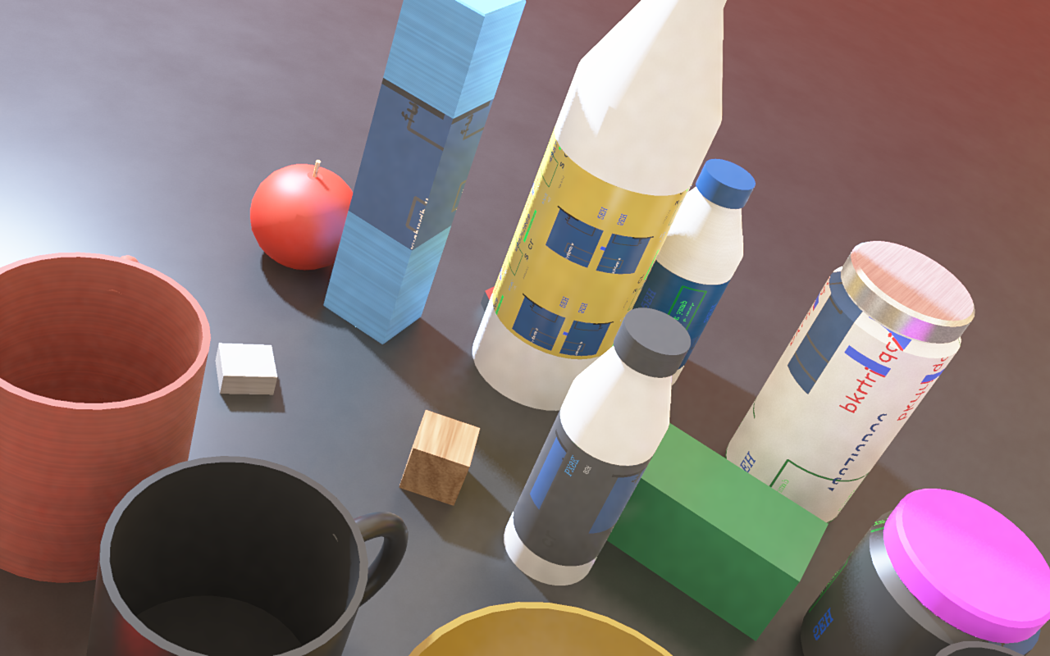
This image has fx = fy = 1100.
Operator: Tell me the distance from the viewpoint to the spot at (x=366, y=539). Answer in a sentence.
Robot: In this image, the depth of the spot at (x=366, y=539) is roughly 0.425 meters.
Operator: Say whether the block at (x=717, y=532) is located less than 1.3 meters from the camera that shot this. Reply YES or NO.
Robot: YES.
Operator: need distance the jar at (x=933, y=584) to the mug at (x=235, y=564)
Reply in plain English.
Robot: Straight-line distance, the jar at (x=933, y=584) to the mug at (x=235, y=564): 0.294 meters.
Operator: From where this photo was taken, how far away is the jar at (x=933, y=584)? Answer in a sentence.
Robot: The jar at (x=933, y=584) has a depth from the camera of 0.472 meters.
Operator: Compare the spot at (x=785, y=270) with the mug at (x=235, y=564): which one is closer to the camera? Answer in a sentence.
Robot: The spot at (x=785, y=270) and the mug at (x=235, y=564) differ in depth, and the closer of them is the mug at (x=235, y=564).
Operator: How far does the box at (x=418, y=157) lie from the point of view of this shot? Answer in a sentence.
Robot: The image puts the box at (x=418, y=157) at a depth of 0.558 meters.
